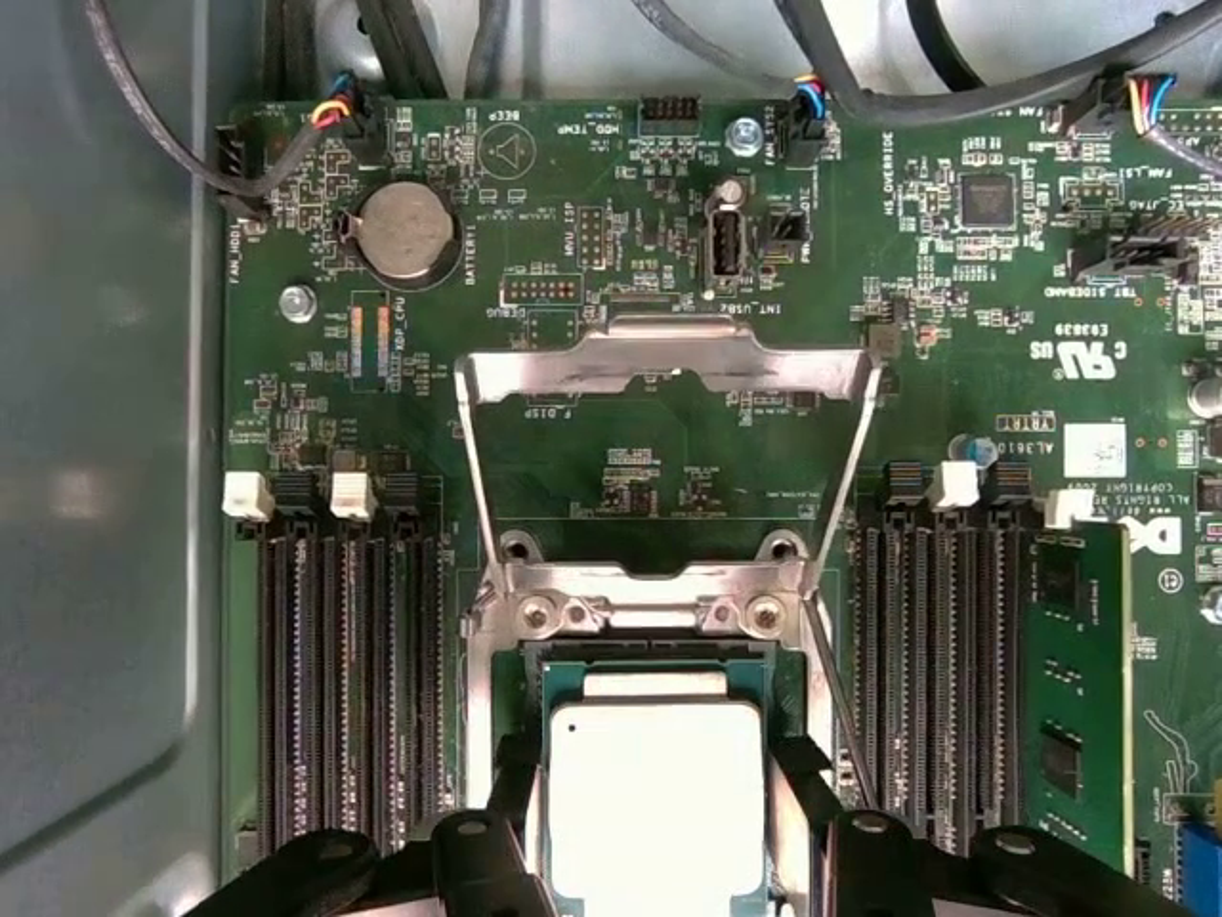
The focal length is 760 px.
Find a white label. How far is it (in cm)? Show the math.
Position in the image: (1096, 447)
Endpoints: (1064, 450), (1125, 450)
Size in the image = 1125 - 1064 = 61 px
True size ≈ 1.3 cm
Distance = focal length · true size / size in the image = 760 · 1.3 / 61 = 16.2 cm
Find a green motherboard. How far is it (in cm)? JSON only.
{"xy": [936, 247], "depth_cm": 16.0}
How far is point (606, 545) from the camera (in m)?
0.16
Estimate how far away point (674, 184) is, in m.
0.16
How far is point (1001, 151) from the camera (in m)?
0.16
